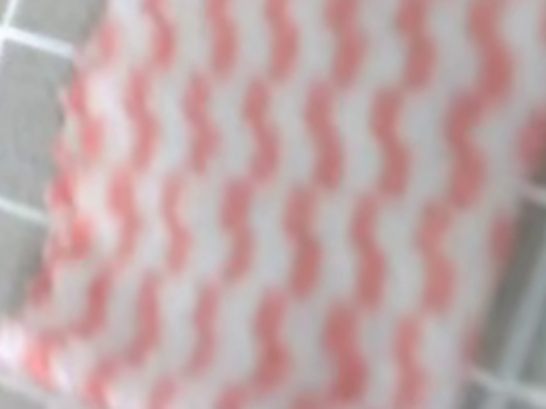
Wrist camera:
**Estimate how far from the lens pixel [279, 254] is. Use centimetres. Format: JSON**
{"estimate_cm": 27.0}

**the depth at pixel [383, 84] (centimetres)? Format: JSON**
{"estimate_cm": 26.7}

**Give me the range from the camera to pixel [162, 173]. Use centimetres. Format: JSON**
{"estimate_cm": 28.4}

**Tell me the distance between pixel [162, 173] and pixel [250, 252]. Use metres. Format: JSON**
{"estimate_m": 0.028}

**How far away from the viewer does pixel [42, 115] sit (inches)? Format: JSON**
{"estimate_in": 11.8}

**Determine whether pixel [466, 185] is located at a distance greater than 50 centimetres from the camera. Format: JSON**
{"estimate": false}

